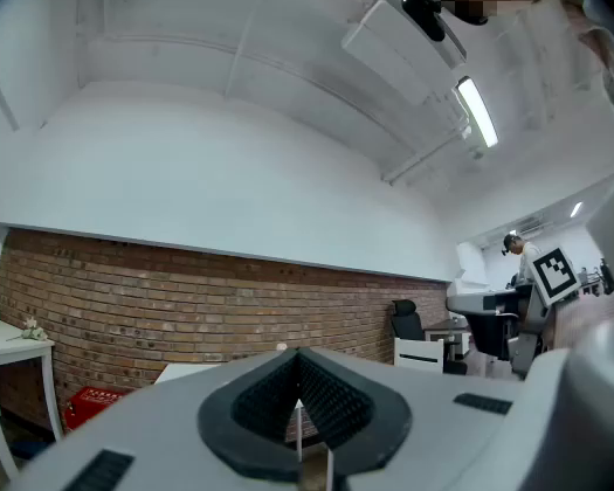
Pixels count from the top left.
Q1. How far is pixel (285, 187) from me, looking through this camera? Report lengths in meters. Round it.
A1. 1.38m

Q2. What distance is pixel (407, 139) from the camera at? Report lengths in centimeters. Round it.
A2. 214cm

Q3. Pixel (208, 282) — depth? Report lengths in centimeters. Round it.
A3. 98cm

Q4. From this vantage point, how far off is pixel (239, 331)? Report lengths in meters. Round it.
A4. 0.97m

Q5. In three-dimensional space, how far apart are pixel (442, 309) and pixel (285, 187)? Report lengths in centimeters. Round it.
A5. 303cm

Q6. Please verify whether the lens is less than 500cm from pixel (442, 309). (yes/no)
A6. Yes

